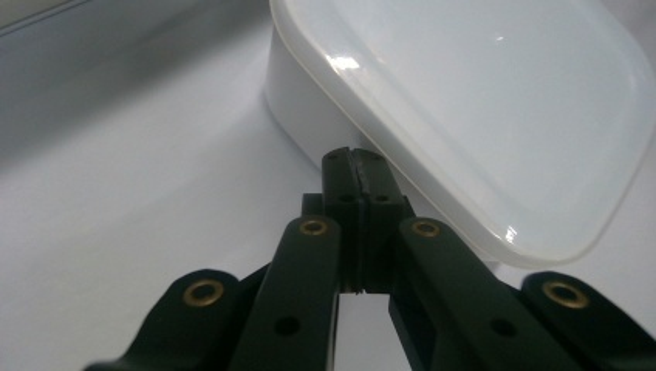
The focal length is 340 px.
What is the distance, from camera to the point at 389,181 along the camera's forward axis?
92 millimetres

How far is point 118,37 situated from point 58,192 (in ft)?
0.216

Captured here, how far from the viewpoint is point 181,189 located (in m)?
0.127

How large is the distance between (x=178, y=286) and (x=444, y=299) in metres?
0.048

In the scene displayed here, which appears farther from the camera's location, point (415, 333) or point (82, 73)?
point (82, 73)

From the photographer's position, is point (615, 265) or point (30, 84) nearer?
point (30, 84)

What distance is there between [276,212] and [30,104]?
0.096m

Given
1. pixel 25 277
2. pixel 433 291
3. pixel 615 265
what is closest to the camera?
pixel 433 291

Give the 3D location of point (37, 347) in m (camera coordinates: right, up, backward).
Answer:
(-0.089, -0.050, -0.103)

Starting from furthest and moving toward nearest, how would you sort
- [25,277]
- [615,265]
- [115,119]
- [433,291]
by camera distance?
[615,265] > [115,119] > [25,277] > [433,291]

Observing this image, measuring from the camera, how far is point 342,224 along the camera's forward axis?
0.275 ft

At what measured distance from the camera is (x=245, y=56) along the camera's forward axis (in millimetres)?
149

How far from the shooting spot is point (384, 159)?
0.104 metres

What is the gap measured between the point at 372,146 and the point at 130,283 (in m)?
0.095

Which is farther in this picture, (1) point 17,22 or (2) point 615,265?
(2) point 615,265

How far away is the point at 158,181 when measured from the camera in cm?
12.5

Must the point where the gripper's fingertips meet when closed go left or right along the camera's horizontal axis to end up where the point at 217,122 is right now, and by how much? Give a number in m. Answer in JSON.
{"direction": "left", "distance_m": 0.050}

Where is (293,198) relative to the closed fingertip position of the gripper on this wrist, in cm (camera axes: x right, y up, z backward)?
(-1.9, -1.0, -3.1)

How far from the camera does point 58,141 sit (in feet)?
0.392

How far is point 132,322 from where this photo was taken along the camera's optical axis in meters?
0.112

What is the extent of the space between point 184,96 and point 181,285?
97 mm

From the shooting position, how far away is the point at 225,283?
0.064 metres

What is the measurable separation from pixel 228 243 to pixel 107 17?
10.5cm

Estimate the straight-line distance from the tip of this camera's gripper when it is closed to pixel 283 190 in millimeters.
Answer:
39

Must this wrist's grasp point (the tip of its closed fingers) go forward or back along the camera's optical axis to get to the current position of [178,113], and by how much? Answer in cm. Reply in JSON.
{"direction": "forward", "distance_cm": 2.7}

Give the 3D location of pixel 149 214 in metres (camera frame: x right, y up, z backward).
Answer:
(-0.065, -0.010, -0.122)

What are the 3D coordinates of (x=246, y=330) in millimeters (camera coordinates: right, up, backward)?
(-13, -22, -51)
